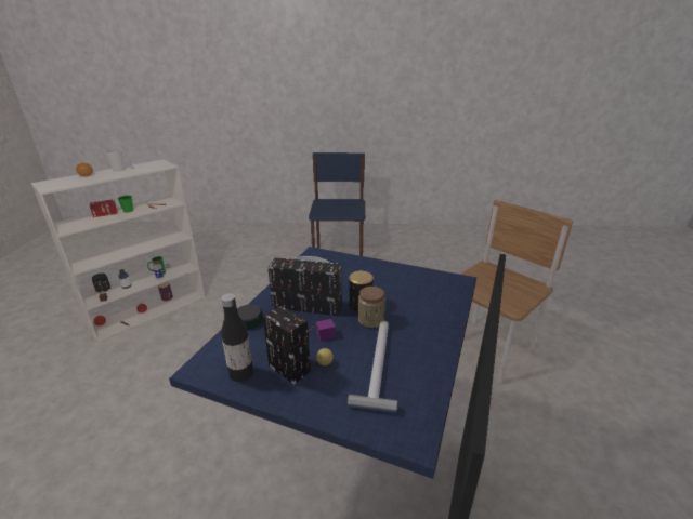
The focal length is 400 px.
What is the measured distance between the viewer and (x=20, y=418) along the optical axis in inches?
78.01

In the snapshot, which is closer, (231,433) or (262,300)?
(262,300)

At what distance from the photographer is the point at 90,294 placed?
2503 mm

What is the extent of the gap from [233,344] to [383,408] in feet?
1.224

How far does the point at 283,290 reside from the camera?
1213 millimetres

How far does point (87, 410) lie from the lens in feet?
6.649

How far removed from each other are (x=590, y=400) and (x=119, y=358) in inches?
103.10

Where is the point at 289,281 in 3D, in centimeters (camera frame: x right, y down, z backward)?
(-16.9, 6.6, -119.3)

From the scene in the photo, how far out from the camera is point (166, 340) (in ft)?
8.205

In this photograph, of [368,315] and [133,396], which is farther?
[133,396]

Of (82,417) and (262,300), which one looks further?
(82,417)

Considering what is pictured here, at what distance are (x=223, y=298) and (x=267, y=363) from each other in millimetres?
245

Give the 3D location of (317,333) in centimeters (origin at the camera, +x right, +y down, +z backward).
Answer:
(-8.1, 21.0, -113.3)

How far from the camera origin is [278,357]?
3.205 ft

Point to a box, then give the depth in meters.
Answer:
(305, 285), 1.189 meters

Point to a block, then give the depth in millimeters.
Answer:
[325, 330], 1107 millimeters

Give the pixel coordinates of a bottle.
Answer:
[235,342]

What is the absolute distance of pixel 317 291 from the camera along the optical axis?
46.86 inches

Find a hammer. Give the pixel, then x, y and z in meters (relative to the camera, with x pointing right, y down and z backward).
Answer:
(376, 380), at (0.071, 0.288, -0.957)

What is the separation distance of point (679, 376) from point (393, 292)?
1977mm

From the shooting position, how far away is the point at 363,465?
1.759 metres
